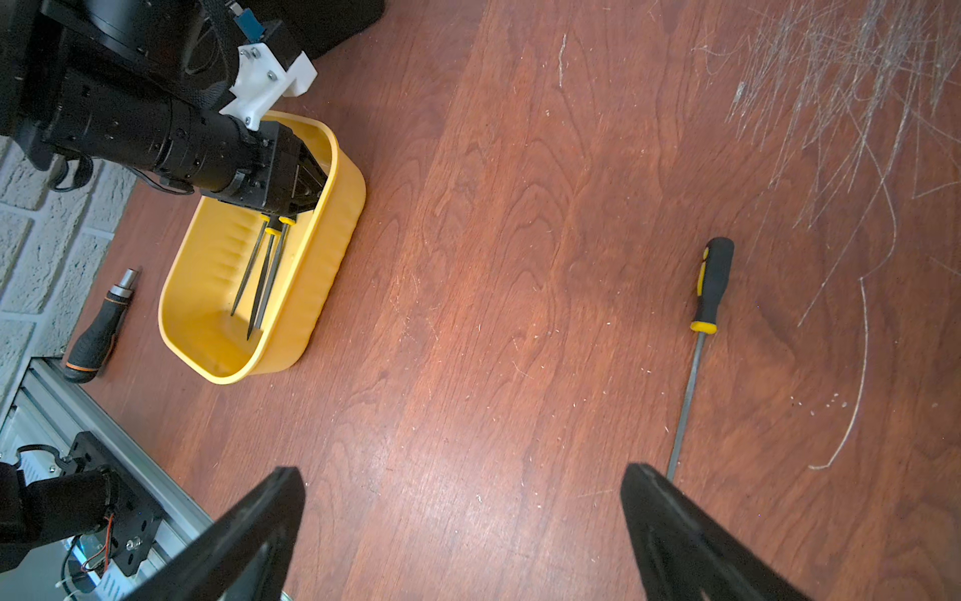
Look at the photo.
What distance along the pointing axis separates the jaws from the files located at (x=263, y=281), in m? Roughly 0.286m ahead of the tips.
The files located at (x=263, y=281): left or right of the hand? Left.
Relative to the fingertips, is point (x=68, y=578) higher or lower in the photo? Point (x=68, y=578) is lower in the photo.
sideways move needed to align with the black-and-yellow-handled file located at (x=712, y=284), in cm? 16.1cm to the right, approximately.
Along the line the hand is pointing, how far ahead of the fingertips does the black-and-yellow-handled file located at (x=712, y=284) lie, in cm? Around 14.1cm to go.
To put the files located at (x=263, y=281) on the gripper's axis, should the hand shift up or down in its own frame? It's down in the gripper's frame.
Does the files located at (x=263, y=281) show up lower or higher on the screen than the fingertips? The files located at (x=263, y=281) is higher in the frame.
